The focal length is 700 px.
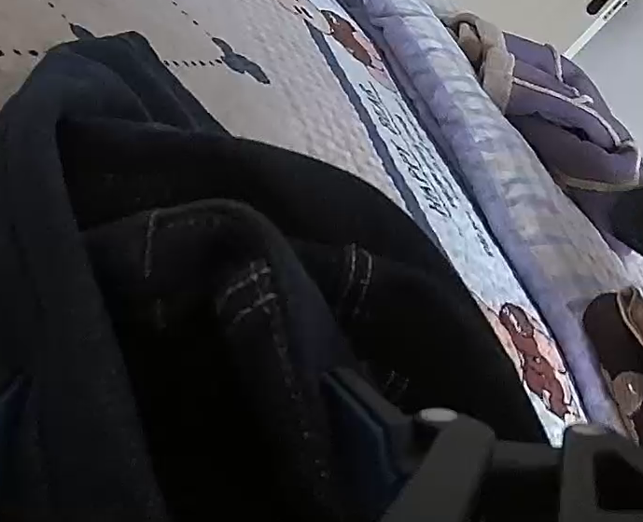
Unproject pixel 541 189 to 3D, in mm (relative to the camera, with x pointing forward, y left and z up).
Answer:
(860, -284, 86)

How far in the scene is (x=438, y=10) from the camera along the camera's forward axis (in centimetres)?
124.0

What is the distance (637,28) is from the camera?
6.515 ft

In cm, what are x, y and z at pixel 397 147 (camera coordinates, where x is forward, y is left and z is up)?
(77.8, -8.7, 12.5)

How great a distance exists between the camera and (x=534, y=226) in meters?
0.802

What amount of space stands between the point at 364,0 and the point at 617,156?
482 mm

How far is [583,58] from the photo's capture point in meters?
2.096

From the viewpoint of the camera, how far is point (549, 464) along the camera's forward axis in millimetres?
91

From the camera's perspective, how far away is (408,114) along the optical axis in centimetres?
92.8

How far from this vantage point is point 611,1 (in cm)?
195.8

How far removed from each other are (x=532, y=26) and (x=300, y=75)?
1.724 m

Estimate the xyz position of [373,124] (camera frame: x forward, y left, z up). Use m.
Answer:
(0.775, -0.061, 0.151)

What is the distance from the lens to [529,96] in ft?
3.261

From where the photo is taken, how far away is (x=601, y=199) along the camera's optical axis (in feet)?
3.233
